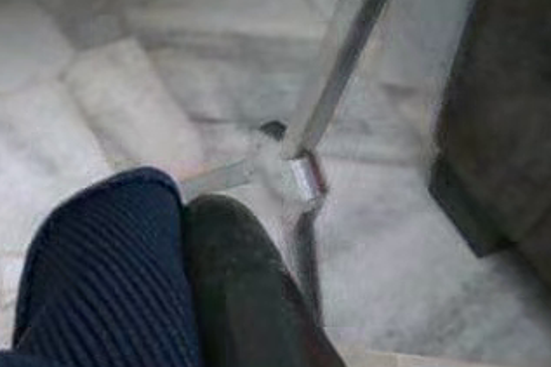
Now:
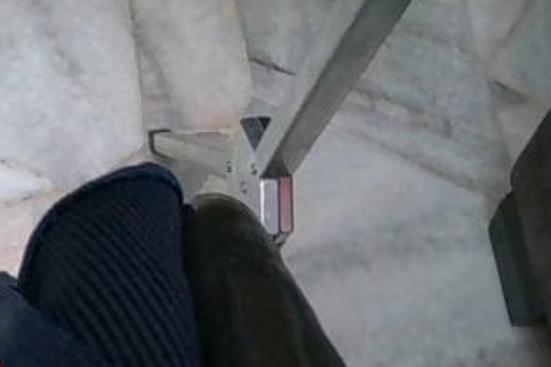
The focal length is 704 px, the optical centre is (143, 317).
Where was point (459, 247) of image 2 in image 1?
[414, 211]
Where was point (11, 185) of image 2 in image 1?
hidden
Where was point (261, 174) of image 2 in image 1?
[292, 157]
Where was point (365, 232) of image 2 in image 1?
[336, 223]
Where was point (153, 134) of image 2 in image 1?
hidden
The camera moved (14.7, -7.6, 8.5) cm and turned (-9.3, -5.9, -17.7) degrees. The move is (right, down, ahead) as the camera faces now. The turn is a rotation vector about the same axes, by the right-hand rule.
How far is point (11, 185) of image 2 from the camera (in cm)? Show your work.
In image 1: hidden, so can't triangulate
Depth by eye ≈ 79.5 cm
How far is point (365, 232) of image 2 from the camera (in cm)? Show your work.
In image 1: (336, 223)
Lens distortion: small
Without the rotation = (336, 223) rotated by (9.3, 5.9, 17.7) degrees = (462, 179)
Parallax in x = 462 - 365 = 97 px
Pixels from centre = 462 - 143 = 319 px
Depth = (focal length * move right - pixels from centre * move ahead) / parallax = (704 * 14.7 - 319 * 8.5) / 97 = (10348.8 - 2711.5) / 97 = 7637.3 / 97 = 78.7 cm
